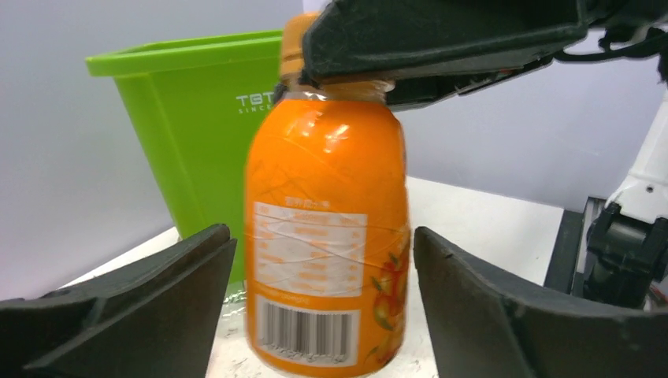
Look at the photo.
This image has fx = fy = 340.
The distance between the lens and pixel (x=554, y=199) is 75cm.
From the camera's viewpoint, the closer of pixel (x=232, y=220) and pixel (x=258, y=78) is pixel (x=258, y=78).
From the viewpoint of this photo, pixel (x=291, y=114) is 11cm away.
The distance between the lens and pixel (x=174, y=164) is 41cm.
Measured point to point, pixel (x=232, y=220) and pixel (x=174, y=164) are 11cm apart.
